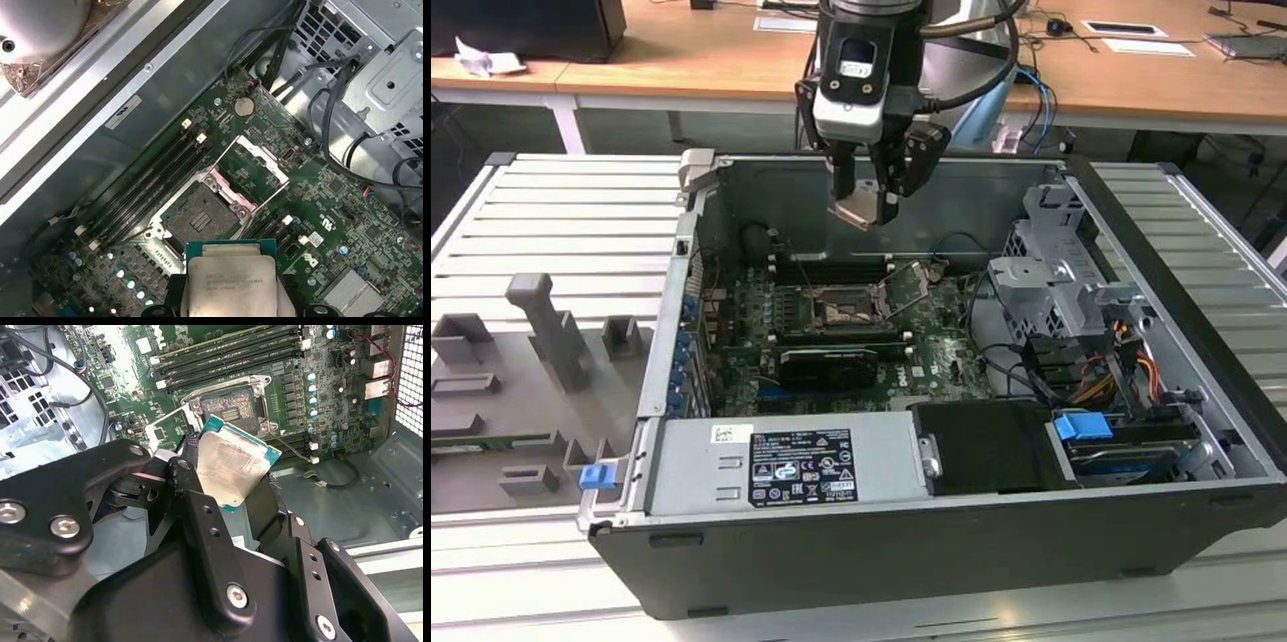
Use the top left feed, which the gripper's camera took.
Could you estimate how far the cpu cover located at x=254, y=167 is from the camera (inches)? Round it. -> Approximately 13in.
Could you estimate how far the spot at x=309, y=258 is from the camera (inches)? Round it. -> Approximately 12in.
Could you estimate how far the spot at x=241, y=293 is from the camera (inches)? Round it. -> Approximately 6in.
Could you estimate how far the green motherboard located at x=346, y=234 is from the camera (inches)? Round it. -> Approximately 13in.
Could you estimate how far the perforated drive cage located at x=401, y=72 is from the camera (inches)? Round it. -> Approximately 10in.
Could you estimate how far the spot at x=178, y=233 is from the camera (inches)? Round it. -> Approximately 13in.
